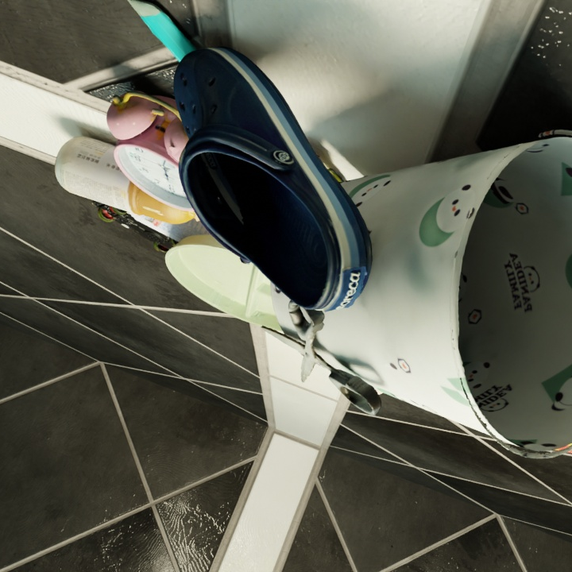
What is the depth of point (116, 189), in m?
0.799
